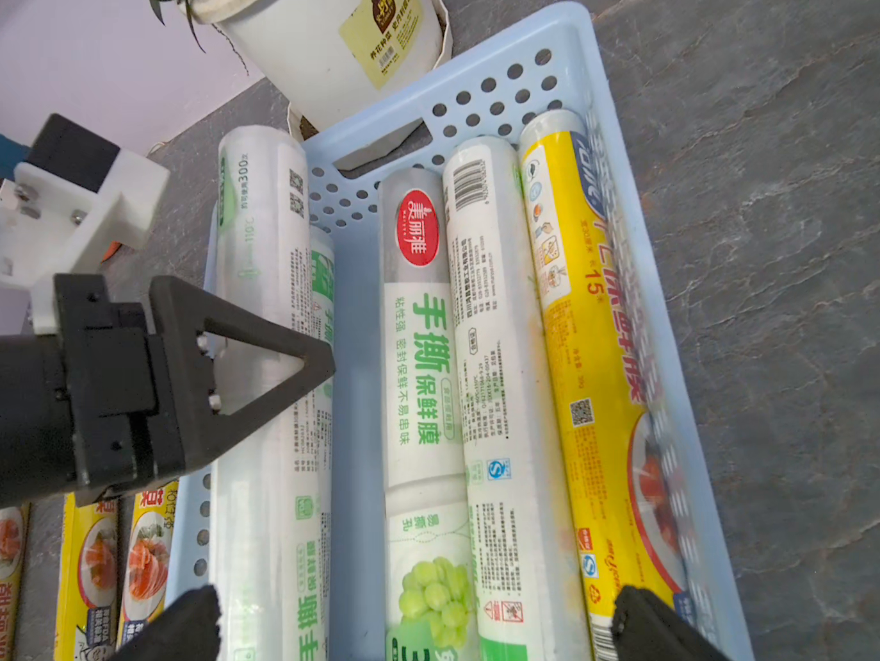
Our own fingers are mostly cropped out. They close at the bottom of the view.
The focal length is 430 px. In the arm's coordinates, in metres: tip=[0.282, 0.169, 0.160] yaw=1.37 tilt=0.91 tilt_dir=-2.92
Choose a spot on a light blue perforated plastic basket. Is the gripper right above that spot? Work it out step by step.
Light blue perforated plastic basket: pixel (535, 69)
Where the gripper would land: (525, 583)
Error right in the picture ≈ 0.029 m
Error up in the picture ≈ 0.233 m
Picture right, in the arm's axes = (cos(yaw), sin(yaw)) = (cos(1.37), sin(1.37)) = (0.199, 0.980)
Picture up, in the arm's axes = (-sin(yaw), cos(yaw)) = (-0.980, 0.199)
Move = error right × picture right + error up × picture up = 0.029 × (0.199, 0.980) + 0.233 × (-0.980, 0.199) = (-0.223, 0.075) m
Goal = tip + move = (0.282, 0.169) + (-0.223, 0.075) = (0.059, 0.244) m
Length of the move = √((-0.223)² + 0.075²) = 0.235 m
Lined up (within 0.02 m)? 0.235 ≥ 0.02, so no
